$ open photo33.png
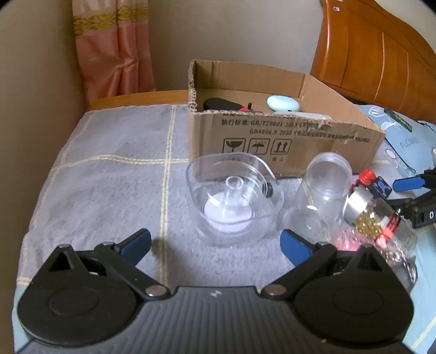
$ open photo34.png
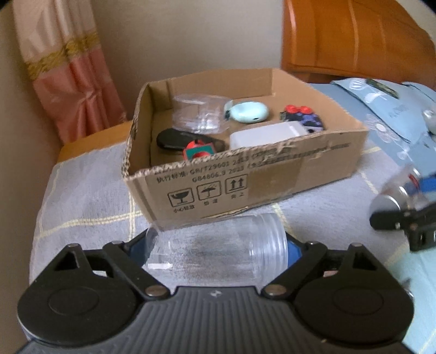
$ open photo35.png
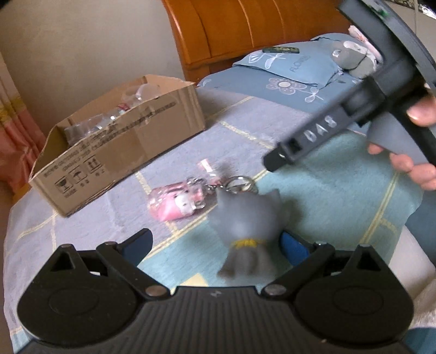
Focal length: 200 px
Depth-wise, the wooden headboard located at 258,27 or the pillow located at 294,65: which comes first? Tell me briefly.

The pillow is nearer the lens.

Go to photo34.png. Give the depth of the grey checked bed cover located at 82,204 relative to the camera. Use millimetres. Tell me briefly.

Maybe 212 millimetres.

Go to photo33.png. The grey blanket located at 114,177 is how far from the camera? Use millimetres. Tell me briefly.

Maybe 195 millimetres.

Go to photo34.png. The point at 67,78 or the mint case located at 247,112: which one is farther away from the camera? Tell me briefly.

The more distant is the point at 67,78.

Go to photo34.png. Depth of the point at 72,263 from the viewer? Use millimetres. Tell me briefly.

Roughly 72 millimetres.

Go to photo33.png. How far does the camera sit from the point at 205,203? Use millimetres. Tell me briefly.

It's 189 millimetres away.

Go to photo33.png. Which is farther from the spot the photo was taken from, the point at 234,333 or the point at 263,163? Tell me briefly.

It's the point at 263,163.

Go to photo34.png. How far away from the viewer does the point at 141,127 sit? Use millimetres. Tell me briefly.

Depth: 222 millimetres.

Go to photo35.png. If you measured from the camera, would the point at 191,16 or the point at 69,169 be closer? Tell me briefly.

The point at 69,169, I think.

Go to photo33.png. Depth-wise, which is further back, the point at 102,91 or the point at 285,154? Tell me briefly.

My answer is the point at 102,91.

